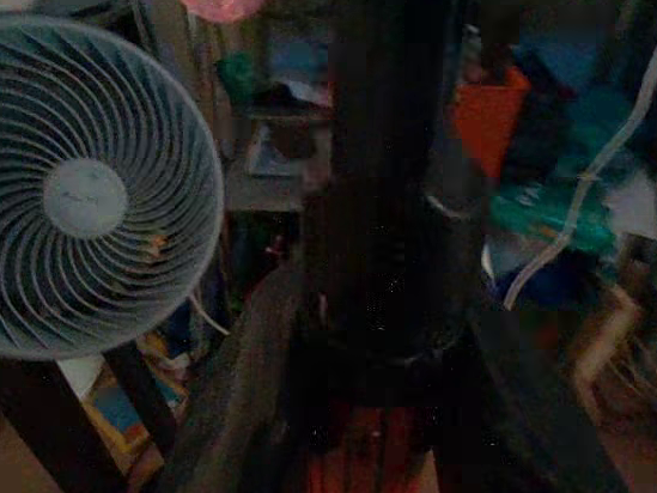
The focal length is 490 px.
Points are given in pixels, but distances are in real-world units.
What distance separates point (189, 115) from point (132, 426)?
74.2cm

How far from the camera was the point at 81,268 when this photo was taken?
1.309 feet

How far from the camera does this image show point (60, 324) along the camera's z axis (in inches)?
14.93

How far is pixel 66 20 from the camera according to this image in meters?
0.355

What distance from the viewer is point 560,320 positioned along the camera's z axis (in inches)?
37.48

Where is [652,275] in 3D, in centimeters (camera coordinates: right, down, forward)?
(59.9, 5.4, 89.7)

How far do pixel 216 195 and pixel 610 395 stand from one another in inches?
37.03

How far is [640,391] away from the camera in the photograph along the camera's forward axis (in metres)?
0.940

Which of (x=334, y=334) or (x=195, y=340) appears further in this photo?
(x=195, y=340)

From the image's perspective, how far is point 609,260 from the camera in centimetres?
75.2

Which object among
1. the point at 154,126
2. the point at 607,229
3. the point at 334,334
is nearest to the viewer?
the point at 334,334

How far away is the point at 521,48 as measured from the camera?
890 millimetres

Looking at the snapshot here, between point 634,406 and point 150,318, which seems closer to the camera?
point 150,318

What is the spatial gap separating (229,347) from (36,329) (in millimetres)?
365

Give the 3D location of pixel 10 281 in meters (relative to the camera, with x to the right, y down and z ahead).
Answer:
(-0.237, 0.026, 0.364)

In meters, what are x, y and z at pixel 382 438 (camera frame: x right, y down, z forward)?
(0.008, 0.029, 0.075)

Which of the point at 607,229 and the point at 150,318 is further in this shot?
the point at 607,229

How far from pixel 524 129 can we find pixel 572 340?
48.6cm

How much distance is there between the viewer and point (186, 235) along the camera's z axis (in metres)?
0.437

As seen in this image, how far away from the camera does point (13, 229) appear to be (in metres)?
0.370

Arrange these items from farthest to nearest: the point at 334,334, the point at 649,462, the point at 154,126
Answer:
the point at 649,462 > the point at 154,126 > the point at 334,334

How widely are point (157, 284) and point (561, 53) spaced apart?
2.877 ft

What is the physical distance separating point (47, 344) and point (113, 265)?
80 millimetres
